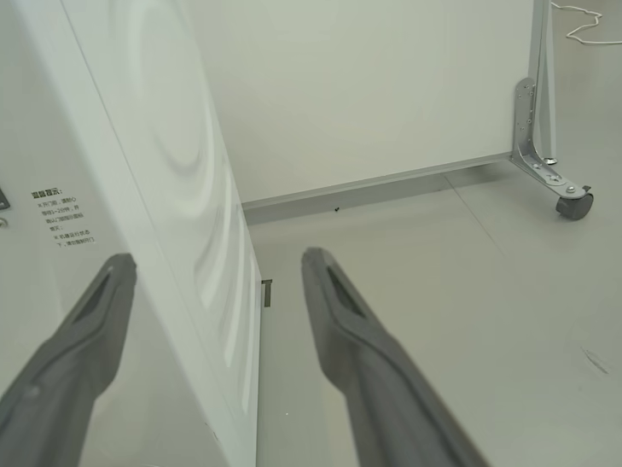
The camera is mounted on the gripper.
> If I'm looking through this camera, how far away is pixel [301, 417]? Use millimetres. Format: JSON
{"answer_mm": 607}
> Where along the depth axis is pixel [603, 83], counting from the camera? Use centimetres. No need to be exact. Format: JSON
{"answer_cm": 134}
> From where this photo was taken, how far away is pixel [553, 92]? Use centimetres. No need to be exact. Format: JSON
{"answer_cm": 92}
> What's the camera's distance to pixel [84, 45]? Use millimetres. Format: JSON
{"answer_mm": 239}
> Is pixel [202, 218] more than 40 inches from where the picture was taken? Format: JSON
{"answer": false}
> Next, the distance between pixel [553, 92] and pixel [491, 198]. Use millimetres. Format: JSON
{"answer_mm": 237}
